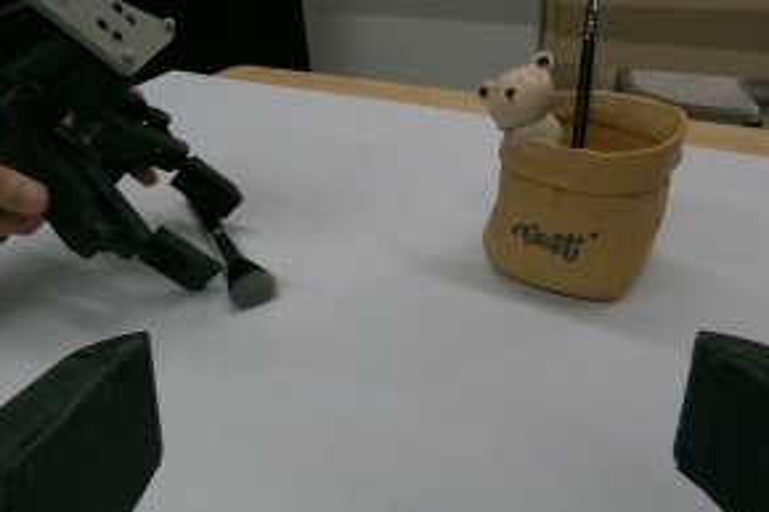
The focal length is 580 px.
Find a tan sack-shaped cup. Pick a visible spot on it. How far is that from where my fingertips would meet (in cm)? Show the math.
Where the fingertips would meet: pixel (410, 351), depth ~ 11.2 cm
Tan sack-shaped cup: pixel (574, 221), depth ~ 25.1 cm
Ahead = object depth - fingertip depth = 25.1 - 11.2 = 13.9 cm
Right of the fingertips ~ 8.3 cm
Down from the fingertips ~ -4.9 cm
Straight-line distance = sqrt(ahead**2 + right**2 + down**2) = sqrt(13.9**2 + 8.3**2 + (-4.9)**2) = 16.9 cm
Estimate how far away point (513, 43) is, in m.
1.439
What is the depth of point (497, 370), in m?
0.250
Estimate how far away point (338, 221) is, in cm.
36.3
